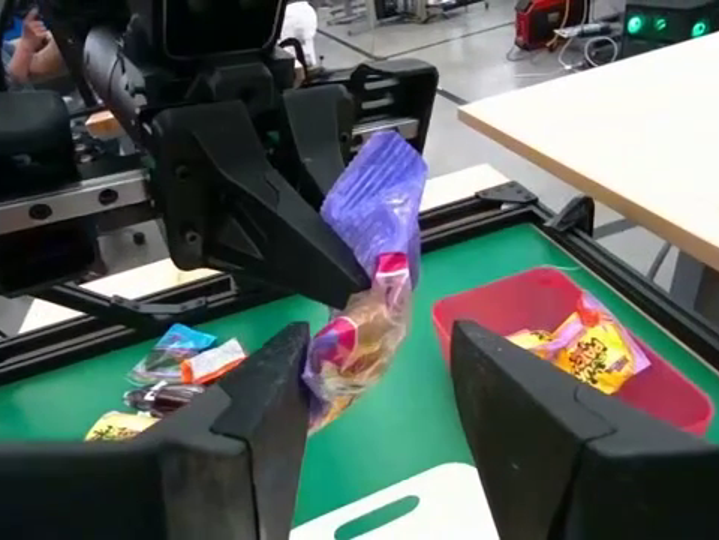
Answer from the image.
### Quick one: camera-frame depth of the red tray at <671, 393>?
14 inches

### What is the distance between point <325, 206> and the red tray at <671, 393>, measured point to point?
13 inches

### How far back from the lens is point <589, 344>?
16 inches

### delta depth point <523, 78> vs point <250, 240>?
130 inches

